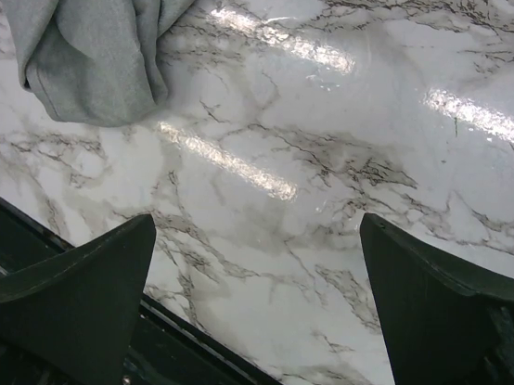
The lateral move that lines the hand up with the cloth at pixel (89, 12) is 13.7 centimetres to the left.
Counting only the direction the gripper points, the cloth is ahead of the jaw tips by 20.5 centimetres.
